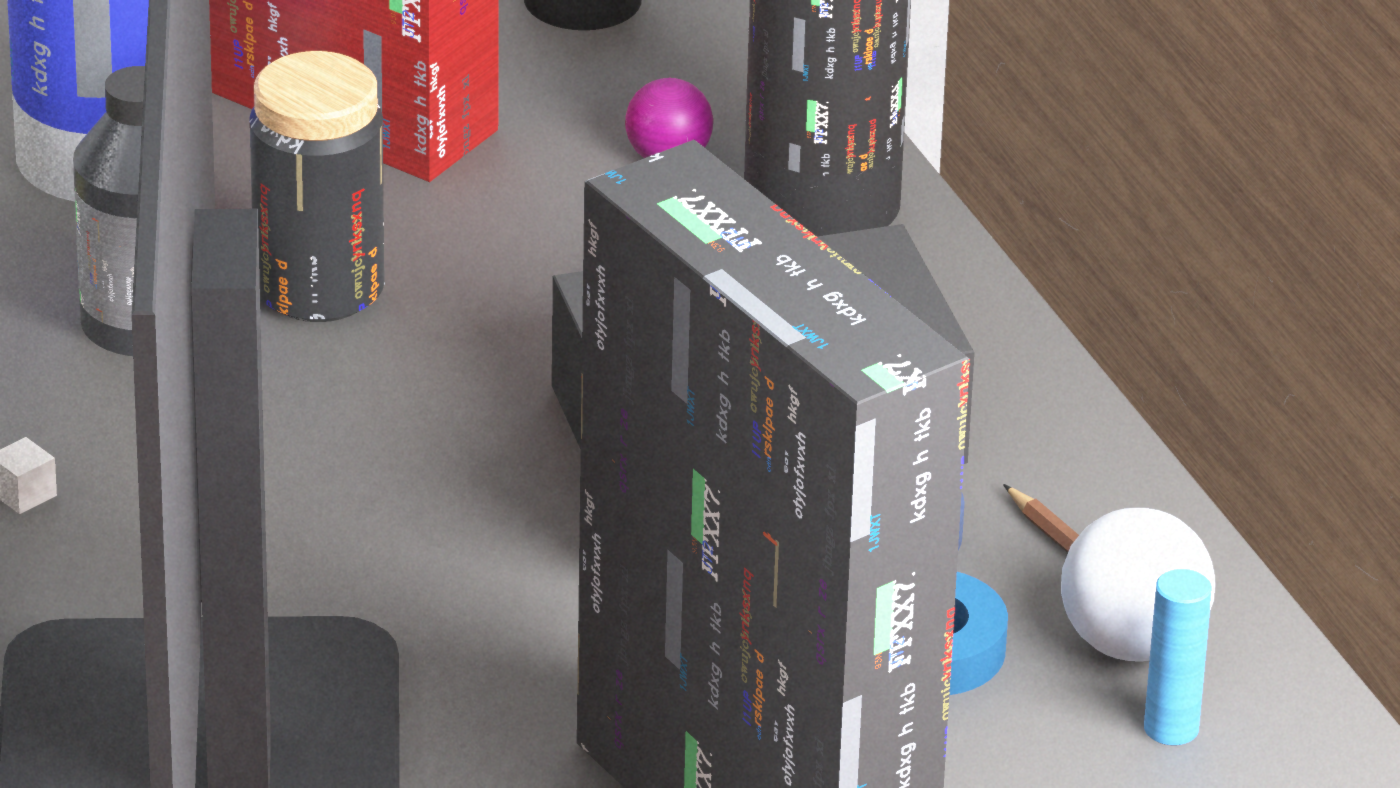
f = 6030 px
From the lens, the ball located at column 1126, row 577 is about 2.59 meters away.
Measured from the camera, the cylinder located at column 1177, row 656 is 2.55 meters away.
From the lens, the box located at column 758, row 497 is about 2.37 meters away.
The real-world distance between the cylinder located at column 1177, row 656 and the box located at column 758, row 497 is approximately 0.26 meters.
Point column 378, row 287 has a depth from the camera of 2.83 meters.
From the viewpoint of this photo, point column 11, row 426 is 2.75 meters away.
The camera depth at point column 1243, row 524 is 3.22 meters.
Comparing how far point column 1110, row 774 and point column 1375, row 251 are from the camera, the farther is point column 1375, row 251.
